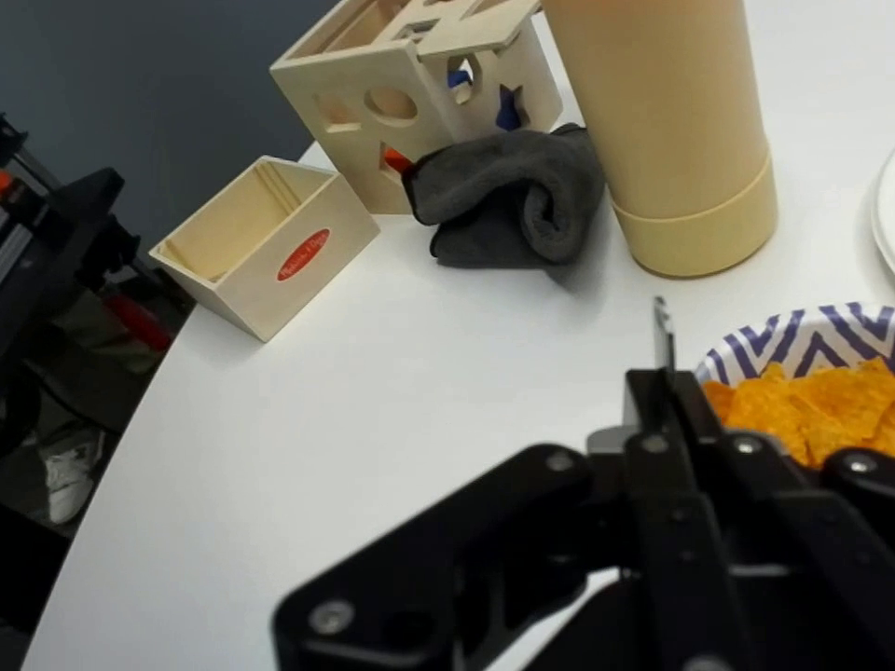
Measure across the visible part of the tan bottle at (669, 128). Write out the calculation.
Actual size ≈ 8.4 cm
Edge pixels: (594, 142), (759, 112)
Size in the image = √((759 − 594)² + (142 − 112)²) = 168 px
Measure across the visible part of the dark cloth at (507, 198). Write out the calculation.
Actual size ≈ 9.1 cm
Edge pixels: (494, 135), (522, 267)
Size in the image = √((522 − 494)² + (267 − 135)²) = 135 px
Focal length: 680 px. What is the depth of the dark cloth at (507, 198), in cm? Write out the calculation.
Depth = focal length × actual size / size in the image = 680 × 9.1 / 135 = 45.8 cm
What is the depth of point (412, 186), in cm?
49.5
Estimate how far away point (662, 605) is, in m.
0.079
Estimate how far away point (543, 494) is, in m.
0.111
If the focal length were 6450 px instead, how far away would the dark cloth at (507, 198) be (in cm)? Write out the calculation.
Depth = focal length × actual size / size in the image = 6450 × 9.1 / 135 = 434.8 cm
